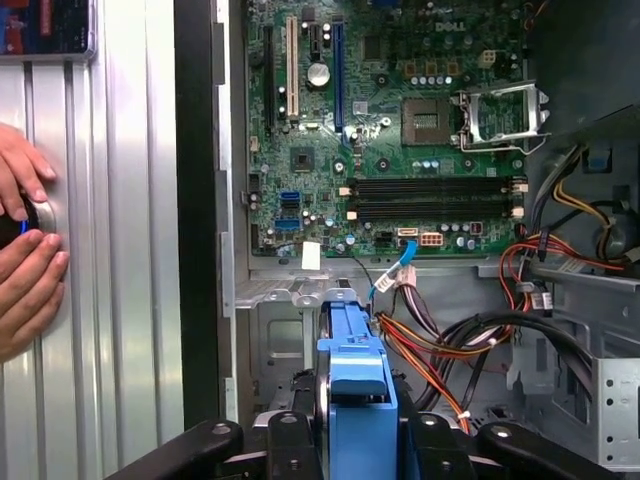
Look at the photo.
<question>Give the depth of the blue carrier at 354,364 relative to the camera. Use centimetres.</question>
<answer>12.4 centimetres</answer>
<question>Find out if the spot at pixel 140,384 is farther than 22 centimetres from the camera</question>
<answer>yes</answer>
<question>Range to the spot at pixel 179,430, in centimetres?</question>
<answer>38.1 centimetres</answer>
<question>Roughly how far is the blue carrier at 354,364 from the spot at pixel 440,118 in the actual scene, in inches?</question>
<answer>11.2 inches</answer>
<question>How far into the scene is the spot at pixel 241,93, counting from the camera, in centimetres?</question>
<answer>34.8 centimetres</answer>
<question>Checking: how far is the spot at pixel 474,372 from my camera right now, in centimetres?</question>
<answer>35.4 centimetres</answer>
